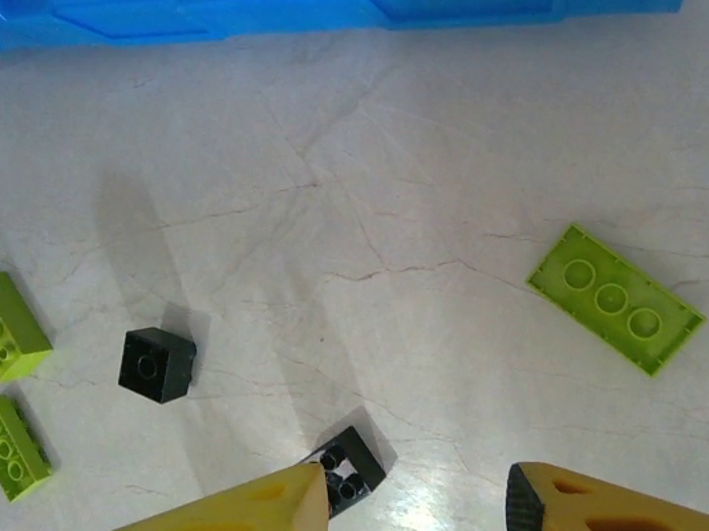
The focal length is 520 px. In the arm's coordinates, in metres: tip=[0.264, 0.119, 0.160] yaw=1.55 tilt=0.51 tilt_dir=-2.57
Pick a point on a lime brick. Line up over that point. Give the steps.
Lime brick: pixel (615, 298)
Spot straight below the gripper: (514, 357)
Offset right in the picture ~ 0.041 m
Offset up in the picture ~ 0.028 m
Picture right, in the arm's axes = (cos(yaw), sin(yaw)) = (cos(1.55), sin(1.55)) = (0.021, 1.000)
Picture up, in the arm's axes = (-sin(yaw), cos(yaw)) = (-1.000, 0.021)
Move = offset right * picture right + offset up * picture up = 0.041 * (0.021, 1.000) + 0.028 * (-1.000, 0.021) = (-0.027, 0.042) m
Goal = tip + move = (0.264, 0.119) + (-0.027, 0.042) = (0.237, 0.161) m
Distance to move = sqrt((-0.027)**2 + 0.042**2) = 0.050 m
Already lined up (within 0.02 m)? 0.050 >= 0.02, so no
